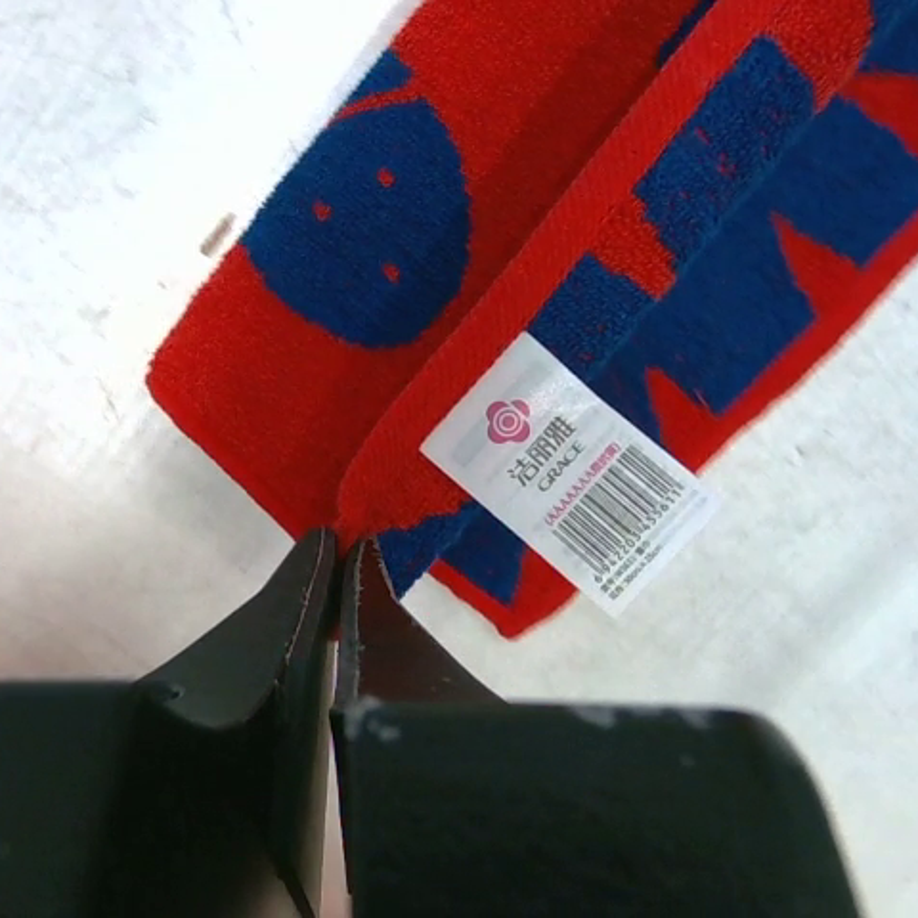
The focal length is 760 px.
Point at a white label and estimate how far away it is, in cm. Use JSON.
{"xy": [532, 444], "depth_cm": 15.1}
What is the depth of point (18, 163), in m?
0.18
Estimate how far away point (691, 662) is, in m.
0.23
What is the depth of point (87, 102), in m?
0.18
